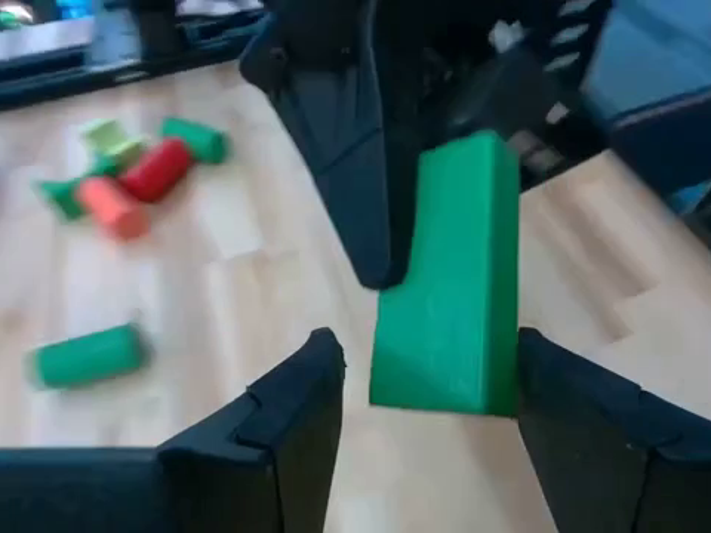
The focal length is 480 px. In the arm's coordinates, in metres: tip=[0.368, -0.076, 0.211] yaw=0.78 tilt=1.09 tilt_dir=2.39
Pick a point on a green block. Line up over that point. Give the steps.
Green block: pixel (451, 274)
Where the gripper would land: (425, 354)
Error right in the image ≈ 0.006 m
Error up in the image ≈ 0.009 m
Image right, in the arm's axes = (cos(yaw), sin(yaw)) = (cos(0.78), sin(0.78)) = (0.711, 0.703)
Image up, in the arm's axes = (-sin(yaw), cos(yaw)) = (-0.703, 0.711)
Move = error right × image right + error up × image up = 0.006 × (0.711, 0.703) + 0.009 × (-0.703, 0.711) = (-0.002, 0.011) m
Goal = tip + move = (0.368, -0.076) + (-0.002, 0.011) = (0.366, -0.065) m
Length of the move = √((-0.002)² + 0.011²) = 0.011 m
Lined up already (within 0.02 m)? 0.011 < 0.02, so yes
